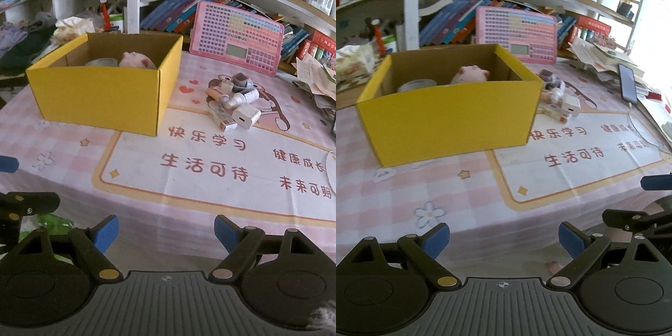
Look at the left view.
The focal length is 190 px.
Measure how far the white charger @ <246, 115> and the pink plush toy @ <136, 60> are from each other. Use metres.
0.225 metres
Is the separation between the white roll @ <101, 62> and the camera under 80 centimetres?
Yes
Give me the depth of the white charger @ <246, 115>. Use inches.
13.1 inches
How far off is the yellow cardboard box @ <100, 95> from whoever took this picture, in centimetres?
26.1 centimetres
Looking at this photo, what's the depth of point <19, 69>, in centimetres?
42.9 centimetres
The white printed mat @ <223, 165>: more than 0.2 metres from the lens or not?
Yes
